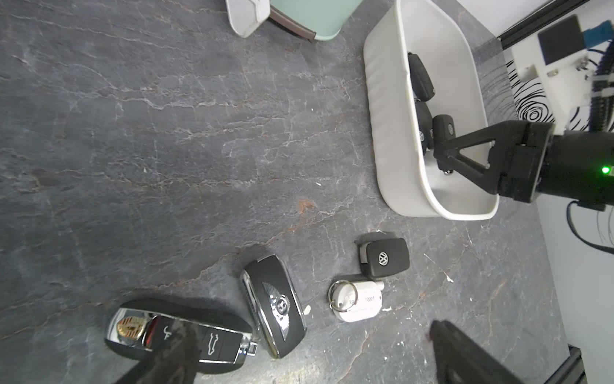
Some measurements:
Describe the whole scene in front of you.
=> A dark grey surface with pale veins holds a few car keys near the bottom of the view, including black ones and a white one with a metal ring. A white bin at the upper right has dark objects inside, and a black robot gripper with a green light reaches into it. Part of a pale green container is visible at the top edge.
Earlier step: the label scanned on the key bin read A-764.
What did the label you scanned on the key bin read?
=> The label on the key bin read A-764.
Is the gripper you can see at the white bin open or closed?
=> Partly open, around a dark object
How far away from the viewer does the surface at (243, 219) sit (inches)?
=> 7.5
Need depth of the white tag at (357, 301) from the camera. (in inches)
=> 8.5
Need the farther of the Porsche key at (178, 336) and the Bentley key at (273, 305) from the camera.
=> Bentley key
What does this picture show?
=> Several car keys lie on a dark stone-patterned surface beside a white bin, with a black robot gripper reaching into the bin.
